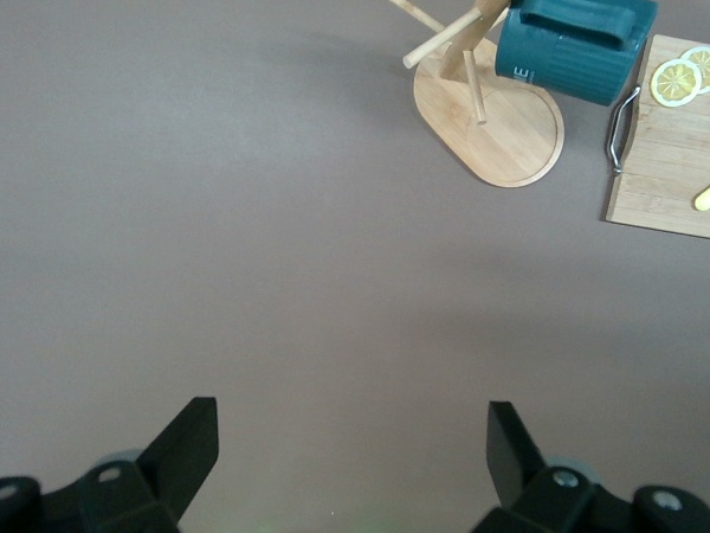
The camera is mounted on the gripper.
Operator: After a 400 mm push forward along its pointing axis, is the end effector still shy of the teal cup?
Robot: Nope
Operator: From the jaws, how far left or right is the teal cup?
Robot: 146 mm to the right
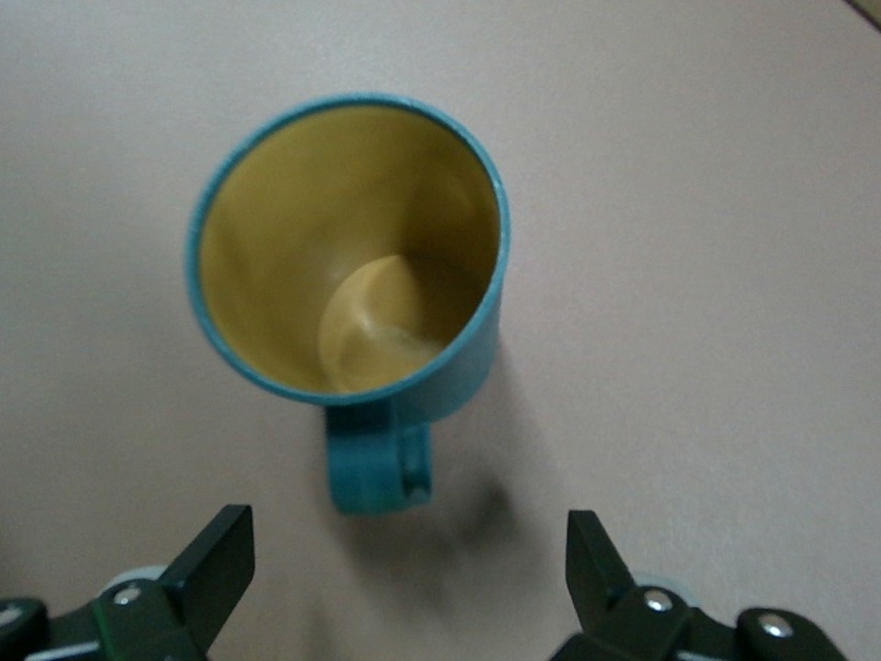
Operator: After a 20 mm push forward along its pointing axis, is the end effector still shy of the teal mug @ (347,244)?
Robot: Yep
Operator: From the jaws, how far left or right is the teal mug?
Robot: 27 mm to the left
